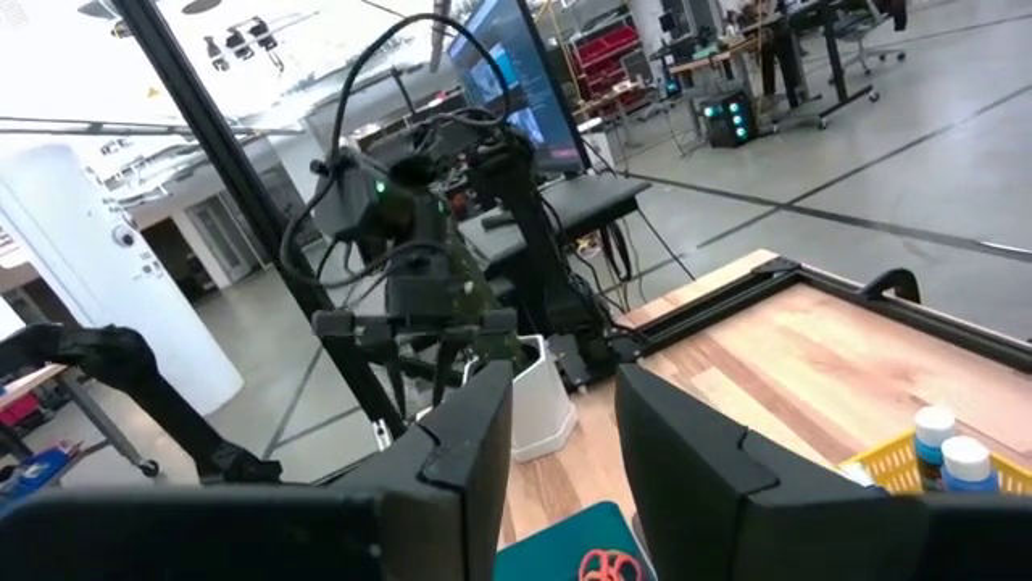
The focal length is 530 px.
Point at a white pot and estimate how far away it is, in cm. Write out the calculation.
Position in the image: (542, 405)
Endpoints: (543, 455), (546, 347)
Apparent size = sqrt((546 - 543)^2 + (455 - 347)^2) = 108 px
Actual size ≈ 15.8 cm
Depth = focal length * actual size / apparent size = 530 * 15.8 / 108 = 77.5 cm
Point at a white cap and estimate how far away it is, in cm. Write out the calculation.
Position in the image: (965, 454)
Endpoints: (966, 436), (966, 480)
Apparent size = 480 - 436 = 44 px
Actual size ≈ 3.3 cm
Depth = focal length * actual size / apparent size = 530 * 3.3 / 44 = 39.8 cm
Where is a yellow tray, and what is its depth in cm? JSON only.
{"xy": [890, 462], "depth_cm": 47.9}
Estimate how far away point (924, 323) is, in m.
0.668
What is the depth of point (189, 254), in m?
5.398
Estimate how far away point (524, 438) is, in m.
0.752
